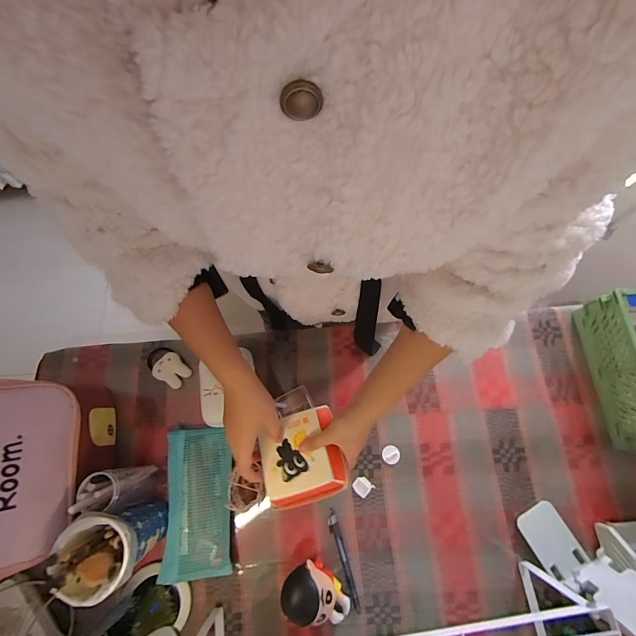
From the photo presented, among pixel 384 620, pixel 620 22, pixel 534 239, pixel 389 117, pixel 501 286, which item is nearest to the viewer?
pixel 620 22

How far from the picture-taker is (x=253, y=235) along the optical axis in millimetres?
233

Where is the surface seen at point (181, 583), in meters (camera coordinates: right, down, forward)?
(-0.197, 0.383, 0.473)

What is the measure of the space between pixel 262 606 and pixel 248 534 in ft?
0.31

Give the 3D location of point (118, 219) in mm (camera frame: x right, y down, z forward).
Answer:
(-177, -88, 290)

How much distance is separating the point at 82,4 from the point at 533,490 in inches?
28.63

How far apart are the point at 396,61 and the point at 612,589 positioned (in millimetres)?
615

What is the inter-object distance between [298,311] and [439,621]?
1.616 feet

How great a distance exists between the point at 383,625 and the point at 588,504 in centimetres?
37.3

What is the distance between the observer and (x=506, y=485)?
53.3 cm

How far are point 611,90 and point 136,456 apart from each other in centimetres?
66.1

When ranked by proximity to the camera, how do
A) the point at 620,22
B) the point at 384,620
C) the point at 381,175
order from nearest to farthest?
the point at 620,22 → the point at 381,175 → the point at 384,620

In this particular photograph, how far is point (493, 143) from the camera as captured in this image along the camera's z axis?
0.548 feet

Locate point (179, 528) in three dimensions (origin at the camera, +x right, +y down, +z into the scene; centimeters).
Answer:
(-20.5, 31.1, 48.4)

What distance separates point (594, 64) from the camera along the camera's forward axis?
12.5 centimetres

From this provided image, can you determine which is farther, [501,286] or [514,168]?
[501,286]

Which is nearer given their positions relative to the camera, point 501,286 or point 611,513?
point 501,286

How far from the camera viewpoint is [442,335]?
0.33m

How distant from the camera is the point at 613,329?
542mm

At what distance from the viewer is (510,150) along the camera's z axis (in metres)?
0.16

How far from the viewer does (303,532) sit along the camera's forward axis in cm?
51.8

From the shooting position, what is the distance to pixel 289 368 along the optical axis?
0.60 metres
